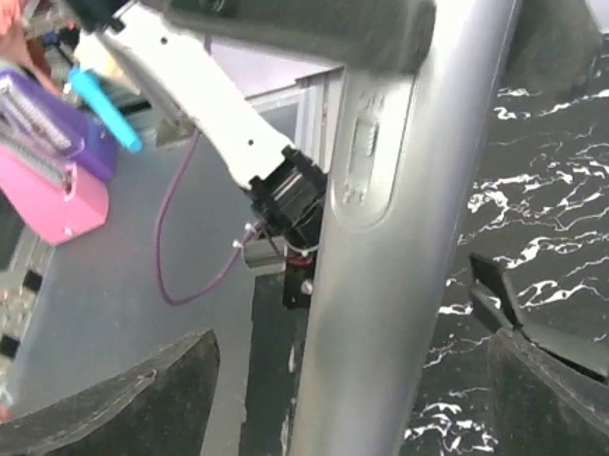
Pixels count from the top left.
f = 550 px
> In this photo, does point (317, 400) lie less than 30 cm from the point the shot was taken from? Write 1 for yes and 0 for no.
1
> What's the length of the vector from point (489, 434) to point (270, 302) in cm? A rough figure will do.
30
> What's the depth to point (489, 434) in cm? A rough figure will do.
48
